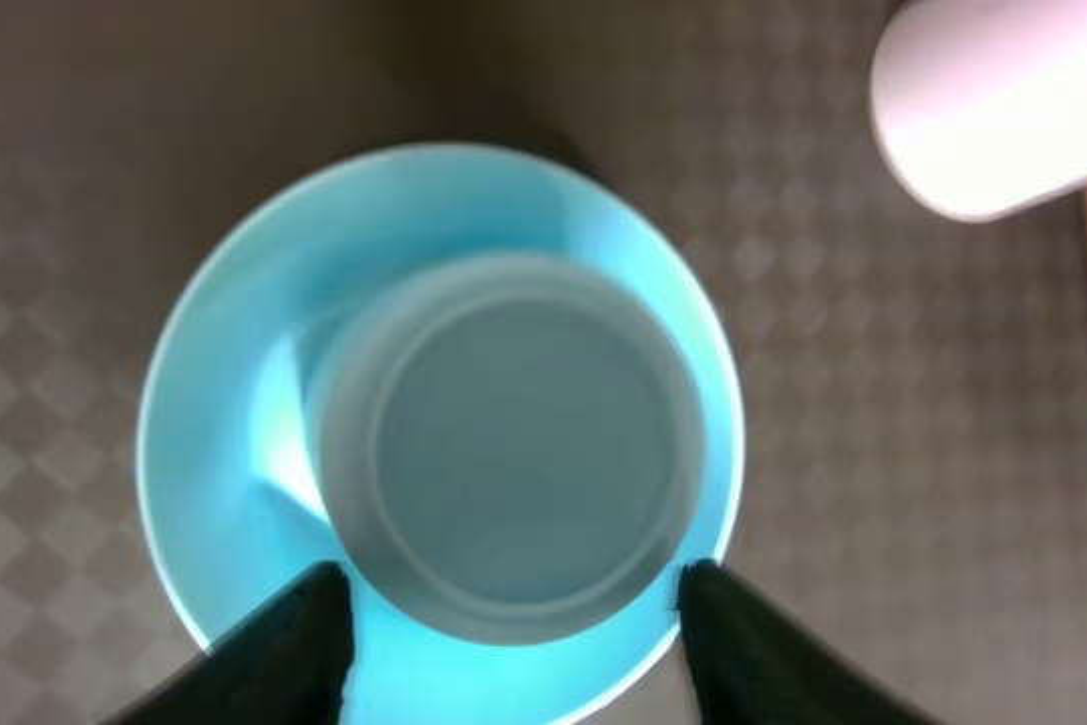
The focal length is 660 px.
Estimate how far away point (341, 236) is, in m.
0.137
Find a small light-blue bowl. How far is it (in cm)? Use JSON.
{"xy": [216, 444], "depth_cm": 13.3}
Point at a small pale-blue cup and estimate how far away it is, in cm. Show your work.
Location: (516, 454)
Endpoints: (501, 254), (518, 643)
Apparent size = sqrt((518 - 501)**2 + (643 - 254)**2) = 389 px
Real size ~ 4.7 cm
Distance from the camera = focal length * real size / apparent size = 660 * 4.7 / 389 = 8.0 cm
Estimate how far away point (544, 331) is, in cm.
8.0
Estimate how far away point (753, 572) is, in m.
0.193
